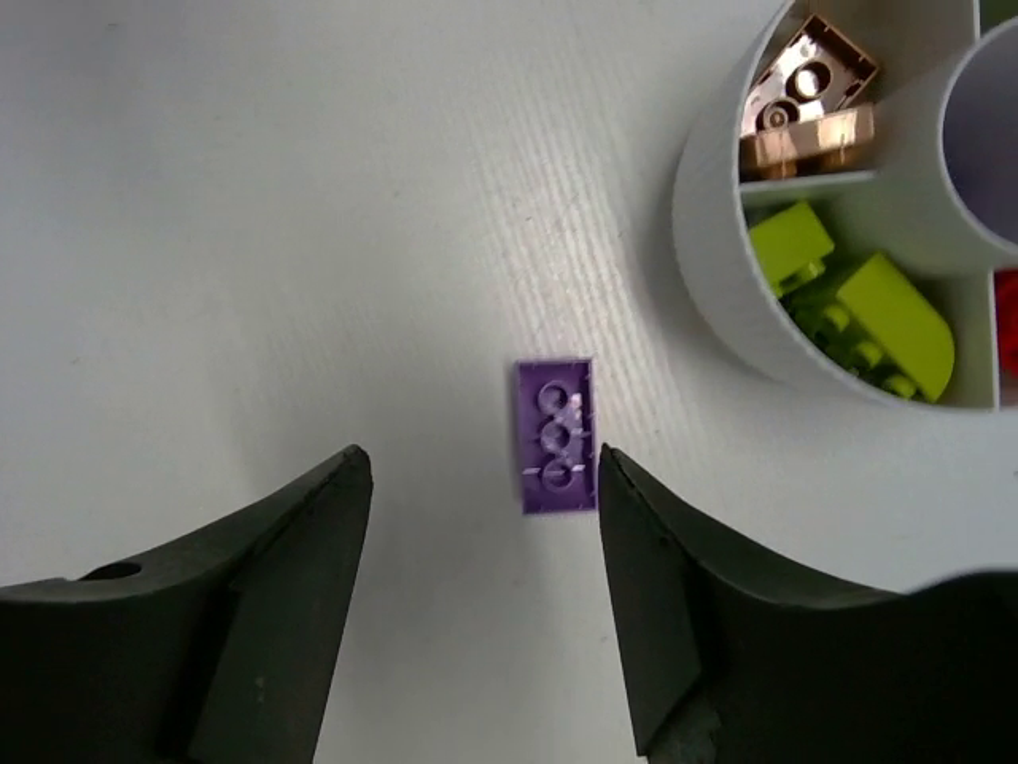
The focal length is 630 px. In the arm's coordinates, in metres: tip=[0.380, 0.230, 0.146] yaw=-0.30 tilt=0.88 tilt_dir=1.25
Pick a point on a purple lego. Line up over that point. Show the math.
Purple lego: at (555, 435)
Where the gripper would land: (486, 426)
Gap right in the picture: about 0.029 m
Gap up in the picture: about -0.002 m
Picture right, in the arm's axes = (cos(yaw), sin(yaw)) = (cos(-0.30), sin(-0.30)) = (0.955, -0.296)
Picture up, in the arm's axes = (-sin(yaw), cos(yaw)) = (0.296, 0.955)
Move = gap right * picture right + gap up * picture up = 0.029 * (0.955, -0.296) + (-0.002) * (0.296, 0.955) = (0.027, -0.010) m
Goal = tip + move = (0.380, 0.230) + (0.027, -0.010) = (0.407, 0.220) m
Length of the move = sqrt(0.027^2 + (-0.010)^2) = 0.029 m
Already lined up (within 0.02 m)? 0.029 >= 0.02, so no
